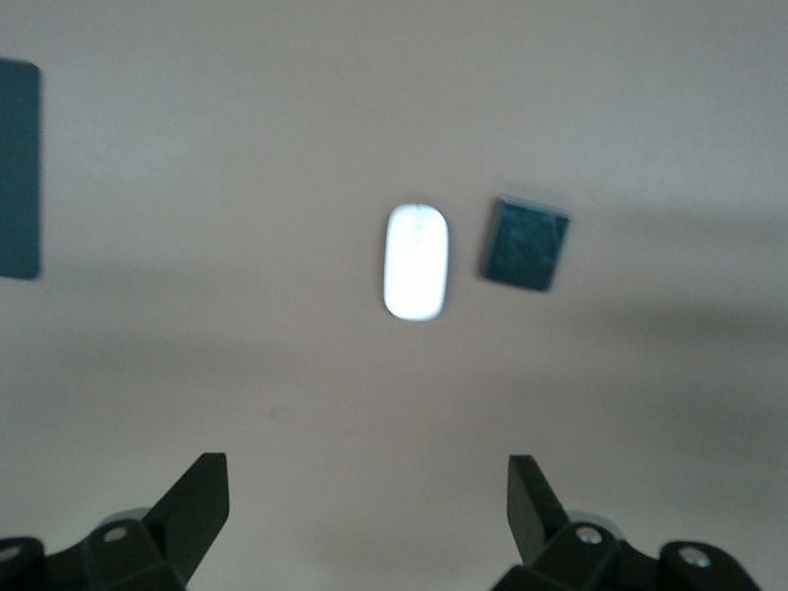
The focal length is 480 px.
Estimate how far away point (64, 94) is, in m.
0.453
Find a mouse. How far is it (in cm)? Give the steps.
Pixel: (415, 261)
Edge pixels: (414, 320), (419, 205)
Size in the image = sqrt((419 - 414)^2 + (320 - 205)^2) = 115 px
Actual size ≈ 11.5 cm
Distance = focal length * actual size / size in the image = 480 * 11.5 / 115 = 48.0 cm
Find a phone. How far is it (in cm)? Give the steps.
Pixel: (523, 244)
Edge pixels: (513, 286), (534, 205)
Size in the image = sqrt((534 - 513)^2 + (286 - 205)^2) = 84 px
Actual size ≈ 8.3 cm
Distance = focal length * actual size / size in the image = 480 * 8.3 / 84 = 47.4 cm
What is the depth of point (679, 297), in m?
0.502
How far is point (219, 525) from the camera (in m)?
0.144
